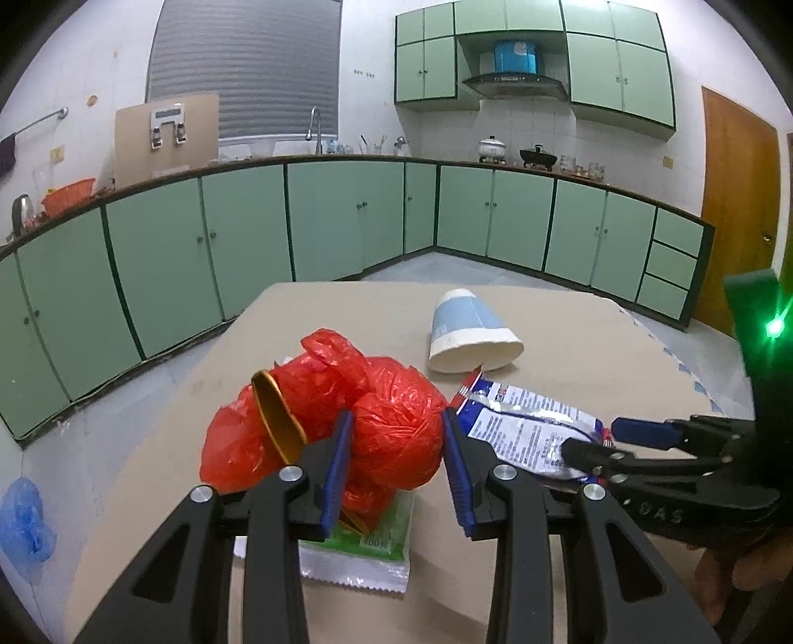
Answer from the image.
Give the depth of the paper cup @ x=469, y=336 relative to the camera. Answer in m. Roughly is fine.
0.25 metres

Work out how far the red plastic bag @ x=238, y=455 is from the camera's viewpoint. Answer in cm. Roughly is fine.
13 centimetres

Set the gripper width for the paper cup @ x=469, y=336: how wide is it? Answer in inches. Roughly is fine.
3 inches

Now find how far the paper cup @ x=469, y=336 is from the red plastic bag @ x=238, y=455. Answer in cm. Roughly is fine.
19 centimetres

